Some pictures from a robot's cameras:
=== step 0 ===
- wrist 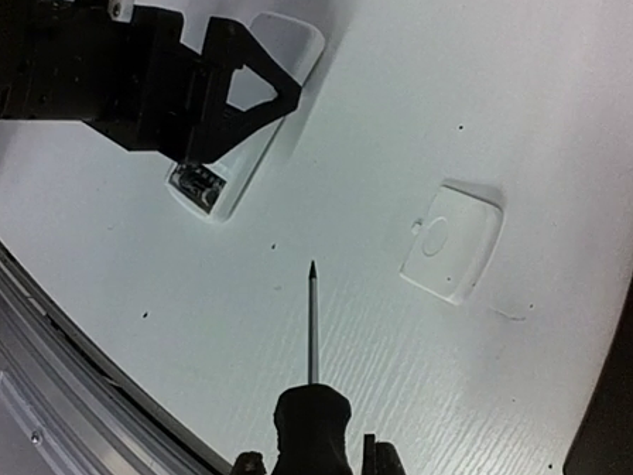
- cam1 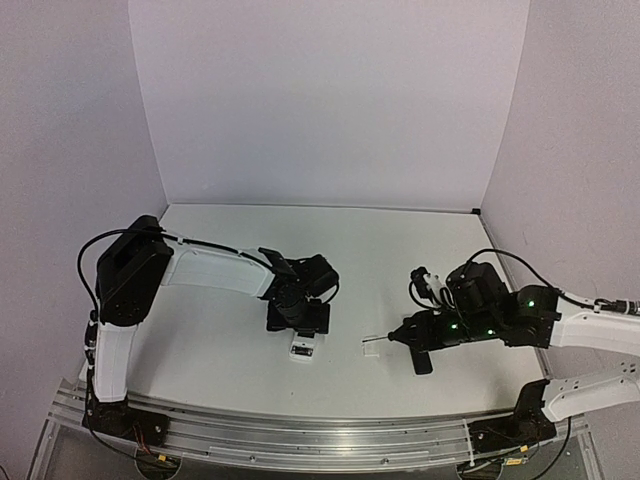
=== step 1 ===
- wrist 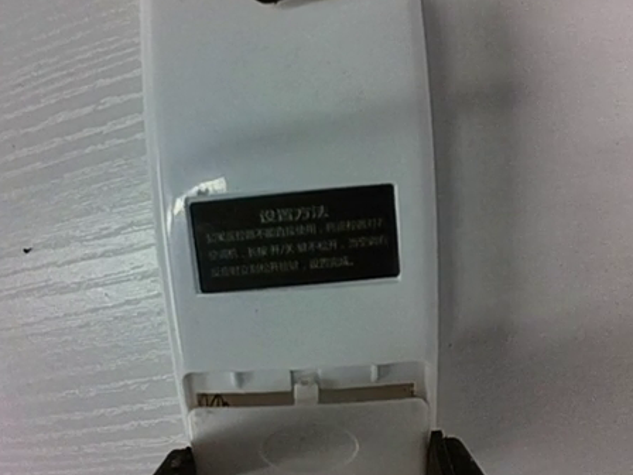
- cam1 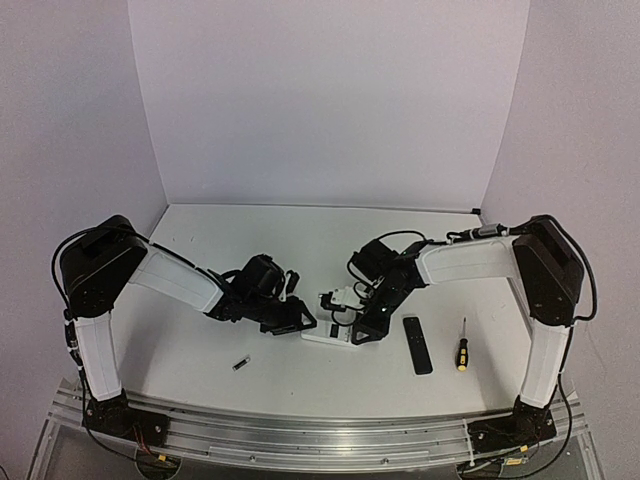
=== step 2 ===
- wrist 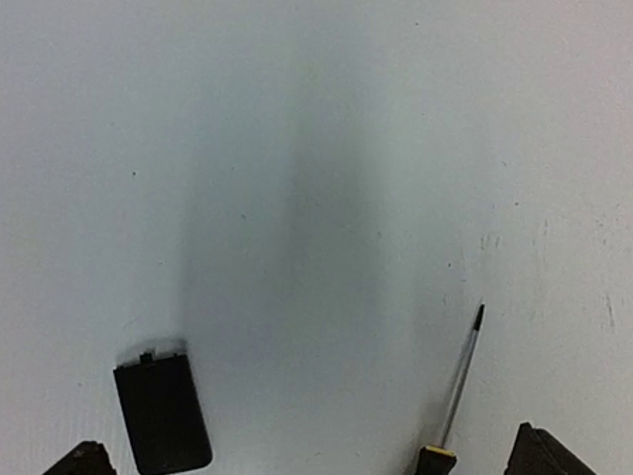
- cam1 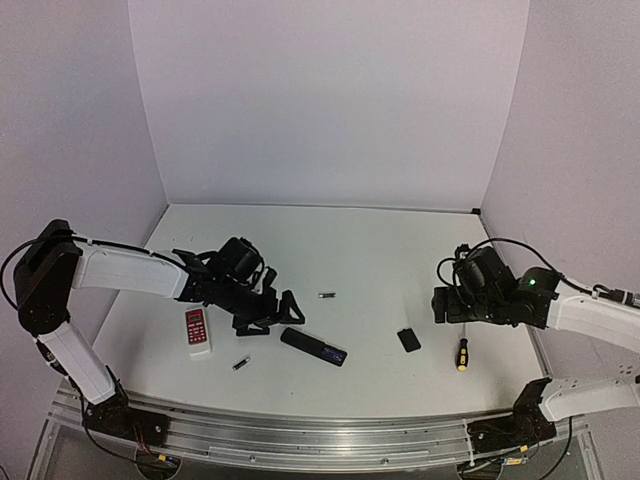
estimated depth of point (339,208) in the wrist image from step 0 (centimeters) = 25.8
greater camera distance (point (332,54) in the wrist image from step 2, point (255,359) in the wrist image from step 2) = point (332,54) in the wrist image from step 2
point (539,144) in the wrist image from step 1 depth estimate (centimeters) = 10.2
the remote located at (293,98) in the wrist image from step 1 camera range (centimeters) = 8.4
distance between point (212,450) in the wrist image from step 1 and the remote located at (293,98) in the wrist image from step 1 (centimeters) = 7.0
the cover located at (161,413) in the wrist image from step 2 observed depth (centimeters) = 21.5
